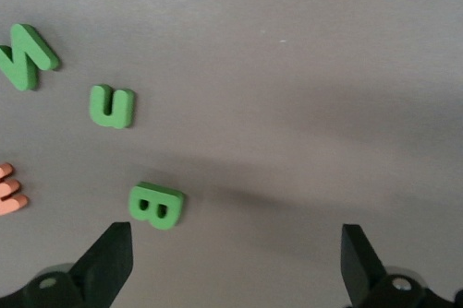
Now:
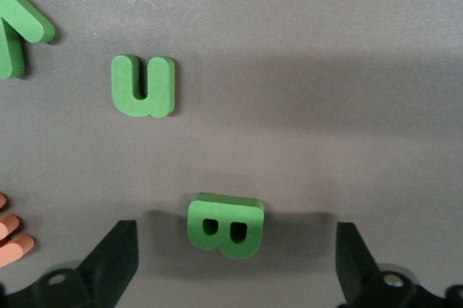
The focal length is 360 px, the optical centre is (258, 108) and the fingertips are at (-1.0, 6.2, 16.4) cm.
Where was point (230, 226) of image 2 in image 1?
[157, 206]
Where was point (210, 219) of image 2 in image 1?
[144, 199]
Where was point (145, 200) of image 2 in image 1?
[105, 181]
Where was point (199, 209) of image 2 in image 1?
[137, 192]
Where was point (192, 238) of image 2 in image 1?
[132, 210]
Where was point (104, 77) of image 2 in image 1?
[86, 97]
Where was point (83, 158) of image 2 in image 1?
[67, 148]
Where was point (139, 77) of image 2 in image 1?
[109, 100]
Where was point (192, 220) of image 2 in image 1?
[132, 199]
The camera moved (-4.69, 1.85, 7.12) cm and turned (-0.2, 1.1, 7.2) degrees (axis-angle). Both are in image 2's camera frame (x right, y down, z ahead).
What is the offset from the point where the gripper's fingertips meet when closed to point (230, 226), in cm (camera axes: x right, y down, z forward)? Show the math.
In image 1: (157, 206)
Lens distortion: small
With the camera's turn undone = (157, 206) rotated by (0.2, -1.1, -7.2) degrees = (163, 218)
Parallax in x = 163 - 230 = -67 px
Pixels from centre = 163 - 258 = -95 px
Depth = (focal length * move right - pixels from centre * move ahead) / parallax = (360 * (-4.69) - (-95) * 7.12) / (-67) = (-1688.4 - (-676.4)) / (-67) = -1012 / (-67) = 15.1 cm
Right of the camera = (x - centre x) * depth / focal length = (230 - 258) * 15.1 / 360 = -1.2 cm
Down from the camera = (y - centre y) * depth / focal length = (226 - 108) * 15.1 / 360 = 4.9 cm
Offset = (right, down, depth) - fingertips = (-1.2, 4.9, 15.1) - (-1.0, 6.2, 16.4) = (-0.2, -1.3, -1.3) cm
Between the fingers? maybe
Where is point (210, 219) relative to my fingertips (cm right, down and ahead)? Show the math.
In image 1: (144, 199)
Lens distortion: small
With the camera's turn undone = (144, 199) rotated by (0.2, -1.1, -7.2) degrees = (149, 212)
Parallax in x = 149 - 210 = -61 px
Pixels from centre = 149 - 258 = -109 px
Depth = (focal length * move right - pixels from centre * move ahead) / parallax = (360 * (-4.69) - (-109) * 7.12) / (-61) = (-1688.4 - (-776.08)) / (-61) = -912.32 / (-61) = 15.0 cm
Right of the camera = (x - centre x) * depth / focal length = (210 - 258) * 15.0 / 360 = -2.0 cm
Down from the camera = (y - centre y) * depth / focal length = (219 - 108) * 15.0 / 360 = 4.6 cm
Offset = (right, down, depth) - fingertips = (-2.0, 4.6, 15.0) - (-1.0, 6.2, 16.4) = (-1.0, -1.6, -1.4) cm
Between the fingers? maybe
